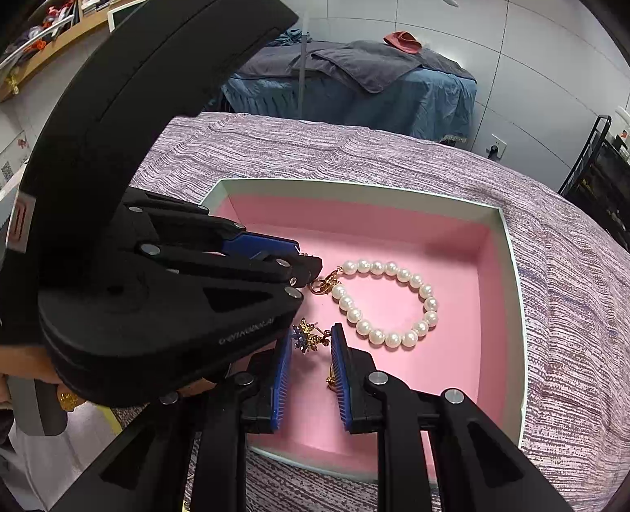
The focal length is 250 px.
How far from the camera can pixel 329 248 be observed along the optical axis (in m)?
0.18

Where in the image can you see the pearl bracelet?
[389,302]

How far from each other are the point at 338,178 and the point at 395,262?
10.8cm

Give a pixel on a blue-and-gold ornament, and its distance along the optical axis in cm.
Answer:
(307, 337), 12.9 cm

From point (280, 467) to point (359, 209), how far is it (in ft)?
0.53

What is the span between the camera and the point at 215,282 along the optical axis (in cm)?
7.2

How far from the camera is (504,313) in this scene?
100mm

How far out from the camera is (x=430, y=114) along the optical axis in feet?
2.00

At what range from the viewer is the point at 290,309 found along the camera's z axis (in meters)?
0.09

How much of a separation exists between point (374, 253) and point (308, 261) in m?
0.05

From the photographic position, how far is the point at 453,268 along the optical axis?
158mm

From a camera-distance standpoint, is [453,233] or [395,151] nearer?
[453,233]

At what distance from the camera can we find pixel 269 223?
19.4 centimetres

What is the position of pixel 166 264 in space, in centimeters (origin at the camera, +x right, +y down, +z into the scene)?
(-4.5, 0.2, 6.7)

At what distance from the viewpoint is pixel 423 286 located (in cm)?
14.6

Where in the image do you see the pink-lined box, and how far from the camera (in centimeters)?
(503,253), 11.2 centimeters

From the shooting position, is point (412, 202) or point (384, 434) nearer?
point (384, 434)

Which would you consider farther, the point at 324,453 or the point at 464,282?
the point at 464,282

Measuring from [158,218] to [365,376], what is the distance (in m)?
0.11

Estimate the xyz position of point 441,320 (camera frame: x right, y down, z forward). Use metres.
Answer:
(0.078, 0.039, 0.137)
